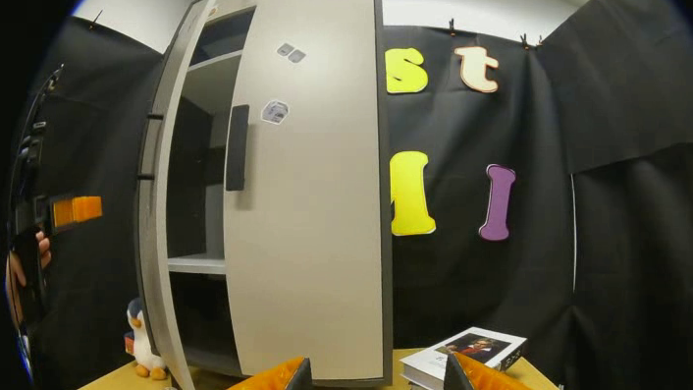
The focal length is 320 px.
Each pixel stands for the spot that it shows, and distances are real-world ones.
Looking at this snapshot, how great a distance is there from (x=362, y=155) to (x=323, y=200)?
83mm

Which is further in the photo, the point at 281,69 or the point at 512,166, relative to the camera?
the point at 512,166

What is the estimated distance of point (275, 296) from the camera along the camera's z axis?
1.244ft

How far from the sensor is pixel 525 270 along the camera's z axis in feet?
3.158

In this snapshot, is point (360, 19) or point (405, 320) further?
point (405, 320)

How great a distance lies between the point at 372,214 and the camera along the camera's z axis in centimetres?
38.6

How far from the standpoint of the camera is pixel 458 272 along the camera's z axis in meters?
0.958

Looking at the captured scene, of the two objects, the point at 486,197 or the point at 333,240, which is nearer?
the point at 333,240

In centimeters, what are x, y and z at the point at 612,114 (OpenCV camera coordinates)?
(90.7, -38.0, 76.0)

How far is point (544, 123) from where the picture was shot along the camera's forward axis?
105.2 centimetres

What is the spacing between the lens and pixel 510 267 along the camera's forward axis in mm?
965

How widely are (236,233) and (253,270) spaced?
0.201ft

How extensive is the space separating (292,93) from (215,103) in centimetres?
51.0

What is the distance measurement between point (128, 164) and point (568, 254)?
5.761ft

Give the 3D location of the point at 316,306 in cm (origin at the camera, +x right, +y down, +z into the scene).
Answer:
(-4.0, 15.8, 37.2)

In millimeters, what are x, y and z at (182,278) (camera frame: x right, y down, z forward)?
(-426, 222, 688)

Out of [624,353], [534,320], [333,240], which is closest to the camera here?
[333,240]

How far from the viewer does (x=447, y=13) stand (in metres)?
1.200

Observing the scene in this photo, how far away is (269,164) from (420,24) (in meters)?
1.194

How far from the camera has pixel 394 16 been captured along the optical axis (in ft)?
3.892

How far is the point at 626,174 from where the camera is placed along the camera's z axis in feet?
2.366

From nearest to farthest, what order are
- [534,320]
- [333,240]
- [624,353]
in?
[333,240], [624,353], [534,320]

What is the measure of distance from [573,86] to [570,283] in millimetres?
912
